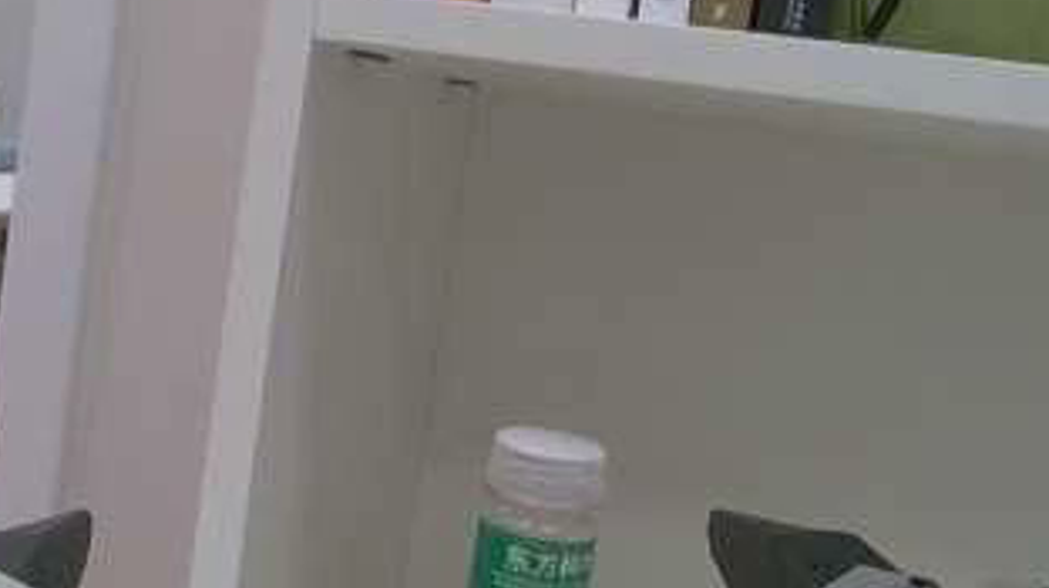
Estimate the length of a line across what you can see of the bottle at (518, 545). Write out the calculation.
Actual span ≈ 3.9 cm
Endpoints: (476, 532), (588, 567)
Span in the image = √((588 - 476)² + (567 - 532)²) = 117 px
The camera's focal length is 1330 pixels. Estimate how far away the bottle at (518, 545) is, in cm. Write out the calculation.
Depth = focal length · actual span / span in the image = 1330 · 3.9 / 117 = 44.3 cm
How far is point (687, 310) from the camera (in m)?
0.632
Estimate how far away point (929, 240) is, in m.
0.597
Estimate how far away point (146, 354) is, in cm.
73.7
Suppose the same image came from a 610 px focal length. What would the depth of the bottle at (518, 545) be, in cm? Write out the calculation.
Depth = focal length · actual span / span in the image = 610 · 3.9 / 117 = 20.3 cm
